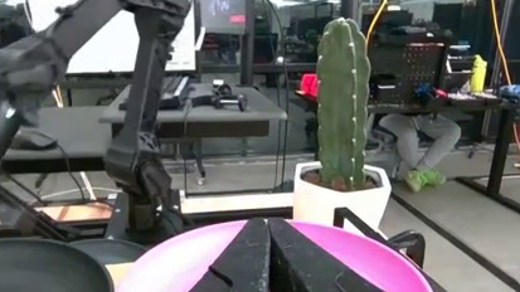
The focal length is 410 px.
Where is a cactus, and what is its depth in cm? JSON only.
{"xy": [344, 67], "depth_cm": 51.5}
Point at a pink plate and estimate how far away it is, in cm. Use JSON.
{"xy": [168, 271], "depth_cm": 30.2}
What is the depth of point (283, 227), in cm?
9.8
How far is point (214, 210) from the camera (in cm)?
76.4
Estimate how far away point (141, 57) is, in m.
0.64
